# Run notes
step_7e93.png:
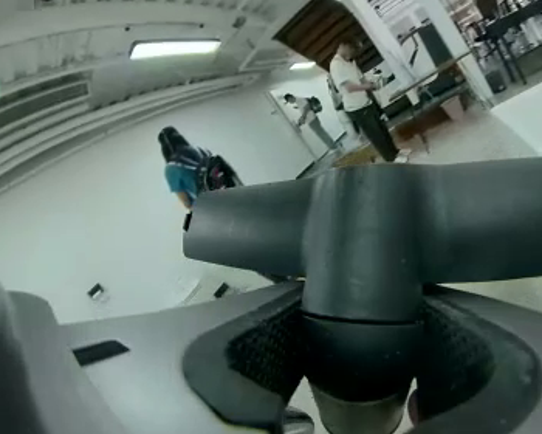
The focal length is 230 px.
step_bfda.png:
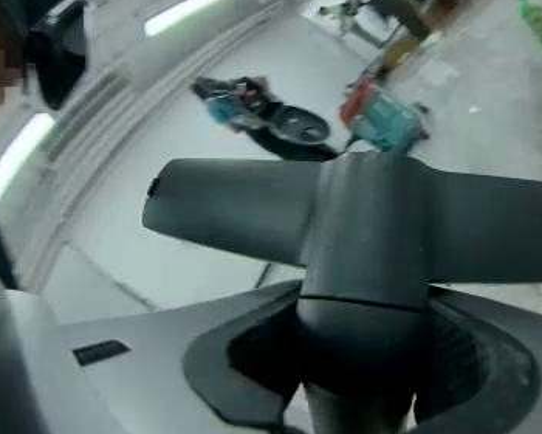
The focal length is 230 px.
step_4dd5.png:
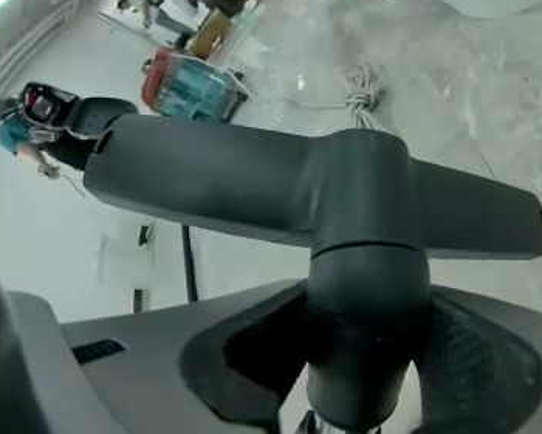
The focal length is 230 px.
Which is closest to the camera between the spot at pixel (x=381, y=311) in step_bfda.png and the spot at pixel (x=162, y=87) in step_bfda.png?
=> The spot at pixel (x=381, y=311) in step_bfda.png
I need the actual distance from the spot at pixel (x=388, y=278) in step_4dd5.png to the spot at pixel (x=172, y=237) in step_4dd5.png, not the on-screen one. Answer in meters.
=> Around 1.80 metres
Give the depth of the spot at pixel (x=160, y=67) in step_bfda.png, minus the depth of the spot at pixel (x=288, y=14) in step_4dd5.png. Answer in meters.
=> 2.08 metres
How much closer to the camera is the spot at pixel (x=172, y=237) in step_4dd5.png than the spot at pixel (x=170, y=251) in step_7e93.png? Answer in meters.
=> 1.40 metres
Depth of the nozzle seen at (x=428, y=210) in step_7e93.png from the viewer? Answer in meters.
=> Around 0.08 metres
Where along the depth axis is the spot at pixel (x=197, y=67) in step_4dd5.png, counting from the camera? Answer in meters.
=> Around 1.00 metres
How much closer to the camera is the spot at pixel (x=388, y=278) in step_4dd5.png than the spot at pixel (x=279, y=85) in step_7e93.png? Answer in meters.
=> 4.91 metres
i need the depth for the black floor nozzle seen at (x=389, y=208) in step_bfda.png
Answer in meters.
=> Around 0.08 metres
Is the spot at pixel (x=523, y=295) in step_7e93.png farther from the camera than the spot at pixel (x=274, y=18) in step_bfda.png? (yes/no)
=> No
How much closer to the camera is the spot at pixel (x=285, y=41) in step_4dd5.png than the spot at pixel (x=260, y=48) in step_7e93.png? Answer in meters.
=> 2.65 metres
